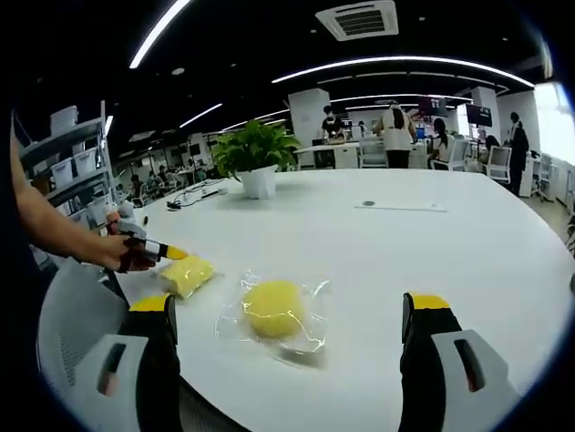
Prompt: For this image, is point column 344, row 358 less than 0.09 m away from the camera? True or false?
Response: False.

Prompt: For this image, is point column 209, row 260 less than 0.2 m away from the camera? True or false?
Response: False.

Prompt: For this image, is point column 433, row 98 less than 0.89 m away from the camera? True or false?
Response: False.

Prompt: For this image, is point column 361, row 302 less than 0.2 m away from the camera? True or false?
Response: False.

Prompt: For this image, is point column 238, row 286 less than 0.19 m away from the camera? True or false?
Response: False.

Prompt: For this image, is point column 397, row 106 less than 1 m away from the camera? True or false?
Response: False.

